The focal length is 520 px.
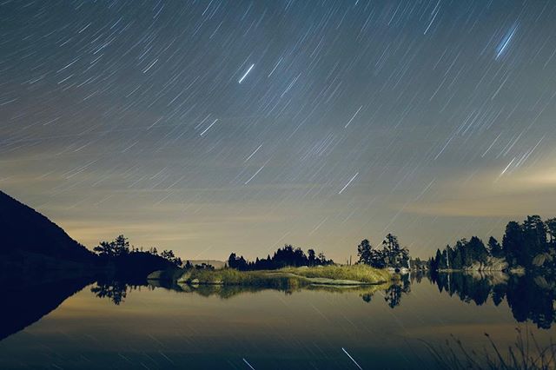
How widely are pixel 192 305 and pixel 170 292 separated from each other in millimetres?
15807

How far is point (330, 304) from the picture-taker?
115 feet

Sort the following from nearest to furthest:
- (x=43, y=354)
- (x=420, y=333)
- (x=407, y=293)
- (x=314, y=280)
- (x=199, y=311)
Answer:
(x=43, y=354) < (x=420, y=333) < (x=199, y=311) < (x=407, y=293) < (x=314, y=280)

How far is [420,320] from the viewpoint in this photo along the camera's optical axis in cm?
2716

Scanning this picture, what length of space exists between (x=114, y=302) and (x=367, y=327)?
22910mm

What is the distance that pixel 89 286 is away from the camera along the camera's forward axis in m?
67.5

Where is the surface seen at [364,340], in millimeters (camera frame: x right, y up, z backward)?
(3450, -6189, -20750)

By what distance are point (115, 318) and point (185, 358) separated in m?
13.1

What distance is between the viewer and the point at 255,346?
1959 cm

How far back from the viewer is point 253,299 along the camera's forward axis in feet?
132

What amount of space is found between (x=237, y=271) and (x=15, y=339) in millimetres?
44724

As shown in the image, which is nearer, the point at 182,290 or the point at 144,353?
the point at 144,353

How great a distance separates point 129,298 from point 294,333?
25217 mm

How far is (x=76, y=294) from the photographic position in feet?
166

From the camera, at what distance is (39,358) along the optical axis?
1784 cm

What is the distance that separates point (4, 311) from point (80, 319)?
693 cm

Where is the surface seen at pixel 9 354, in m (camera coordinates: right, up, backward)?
(-9.45, -5.97, -18.28)

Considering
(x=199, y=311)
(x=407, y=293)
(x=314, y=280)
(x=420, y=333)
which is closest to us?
(x=420, y=333)

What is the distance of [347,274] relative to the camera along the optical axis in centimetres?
6338

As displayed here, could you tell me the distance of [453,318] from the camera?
28203 mm

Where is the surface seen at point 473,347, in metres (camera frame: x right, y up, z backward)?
(6.92, -5.78, -18.45)

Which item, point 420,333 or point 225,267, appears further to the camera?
point 225,267

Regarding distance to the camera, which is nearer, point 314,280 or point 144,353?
point 144,353
